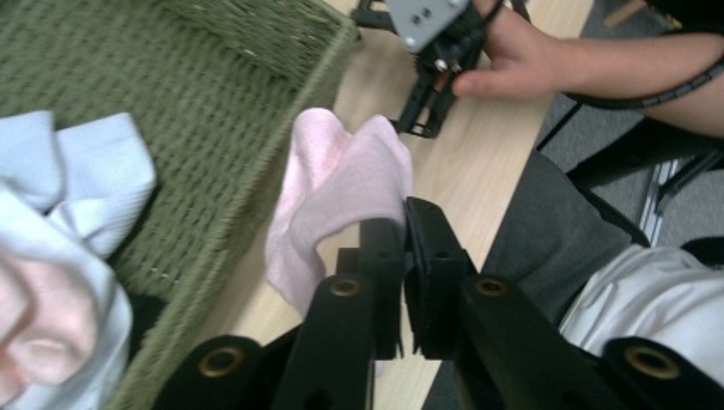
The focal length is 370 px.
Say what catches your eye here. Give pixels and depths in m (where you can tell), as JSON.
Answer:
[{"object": "table", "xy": [461, 171], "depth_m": 0.354}, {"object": "sock", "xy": [330, 200]}]

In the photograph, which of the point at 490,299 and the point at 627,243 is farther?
the point at 627,243

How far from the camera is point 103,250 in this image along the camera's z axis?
25.3 cm

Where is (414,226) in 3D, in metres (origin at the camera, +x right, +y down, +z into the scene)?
(0.013, 0.005, 0.096)

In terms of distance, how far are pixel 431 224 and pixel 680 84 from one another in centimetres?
35.3

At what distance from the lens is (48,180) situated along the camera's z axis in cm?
25.0

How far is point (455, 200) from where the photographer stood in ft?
1.141

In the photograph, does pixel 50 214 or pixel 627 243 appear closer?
pixel 50 214

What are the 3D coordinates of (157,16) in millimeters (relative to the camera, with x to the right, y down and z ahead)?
(-168, -156, 302)

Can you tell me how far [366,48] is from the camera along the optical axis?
1.139ft

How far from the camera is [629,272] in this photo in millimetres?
416

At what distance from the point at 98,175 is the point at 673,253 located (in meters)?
0.588

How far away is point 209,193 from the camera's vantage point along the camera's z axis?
291 millimetres

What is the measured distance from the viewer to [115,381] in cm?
23.6

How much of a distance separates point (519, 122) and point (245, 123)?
26.9 centimetres

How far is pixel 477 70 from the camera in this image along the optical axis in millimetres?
271

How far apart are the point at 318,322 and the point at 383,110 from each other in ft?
0.993

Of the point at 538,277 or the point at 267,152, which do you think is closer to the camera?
the point at 267,152
